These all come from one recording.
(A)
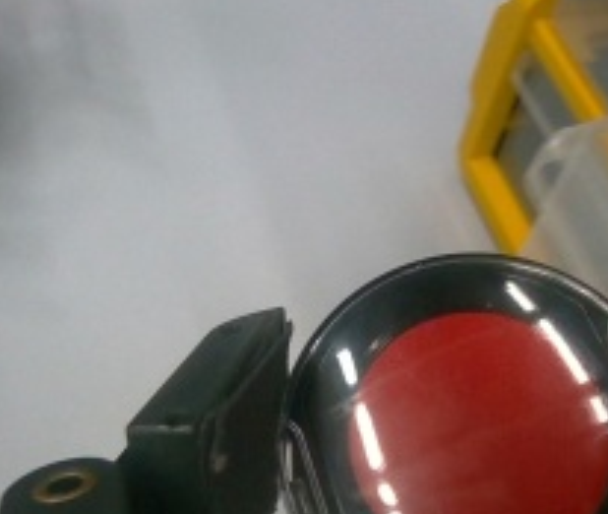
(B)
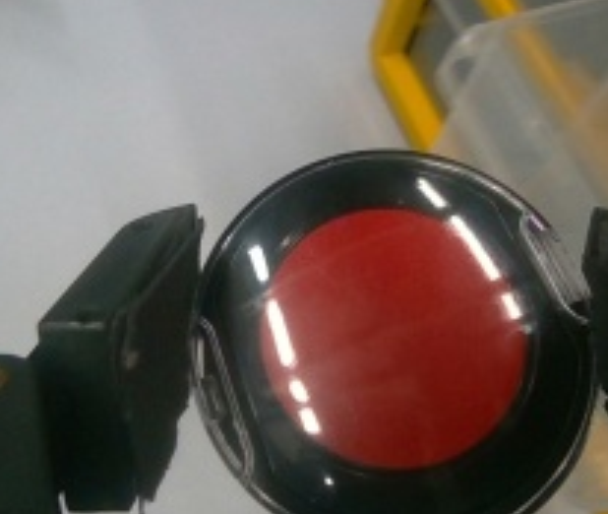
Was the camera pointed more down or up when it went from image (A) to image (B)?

down

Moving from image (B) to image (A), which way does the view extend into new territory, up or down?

up

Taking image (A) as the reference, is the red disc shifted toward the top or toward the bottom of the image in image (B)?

toward the top

